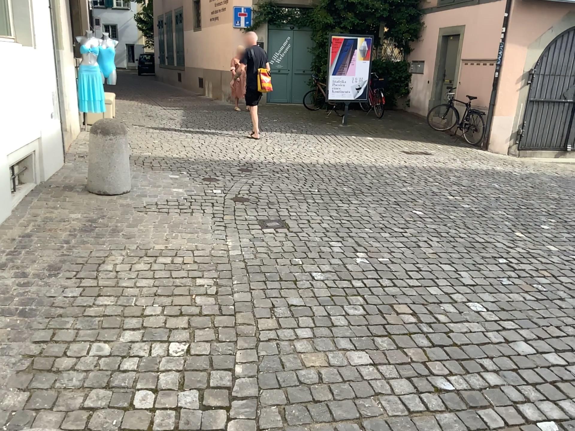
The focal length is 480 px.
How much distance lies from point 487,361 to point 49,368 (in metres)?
2.08

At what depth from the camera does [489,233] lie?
450cm

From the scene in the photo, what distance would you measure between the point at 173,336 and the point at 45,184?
3.03 metres

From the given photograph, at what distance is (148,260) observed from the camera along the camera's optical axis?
10.5 feet

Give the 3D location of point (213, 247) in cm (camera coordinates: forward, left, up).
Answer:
(354, 51, -23)

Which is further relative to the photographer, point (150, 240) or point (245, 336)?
point (150, 240)

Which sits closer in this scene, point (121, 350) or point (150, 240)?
point (121, 350)

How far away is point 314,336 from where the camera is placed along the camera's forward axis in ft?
8.15

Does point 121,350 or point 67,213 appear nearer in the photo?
point 121,350

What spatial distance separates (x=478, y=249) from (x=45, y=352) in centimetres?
332

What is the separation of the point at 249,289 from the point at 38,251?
1.47 meters

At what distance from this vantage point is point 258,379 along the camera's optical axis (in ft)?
6.98

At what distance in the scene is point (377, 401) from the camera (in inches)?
81.1

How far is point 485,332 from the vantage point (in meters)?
2.69

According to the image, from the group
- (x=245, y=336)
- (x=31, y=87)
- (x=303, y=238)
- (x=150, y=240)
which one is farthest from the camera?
(x=31, y=87)

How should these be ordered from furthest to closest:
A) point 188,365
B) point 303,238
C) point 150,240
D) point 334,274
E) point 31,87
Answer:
point 31,87 > point 303,238 > point 150,240 > point 334,274 > point 188,365

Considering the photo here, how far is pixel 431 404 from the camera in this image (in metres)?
2.08

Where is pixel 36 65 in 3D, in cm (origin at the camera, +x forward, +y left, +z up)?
(442, 228, 139)

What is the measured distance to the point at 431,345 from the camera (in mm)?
2508

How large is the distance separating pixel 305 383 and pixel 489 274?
6.64 ft

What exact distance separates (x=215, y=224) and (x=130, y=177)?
1283 millimetres

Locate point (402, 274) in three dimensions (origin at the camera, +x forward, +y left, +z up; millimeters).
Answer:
(3350, -837, -408)

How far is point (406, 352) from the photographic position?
7.97 ft
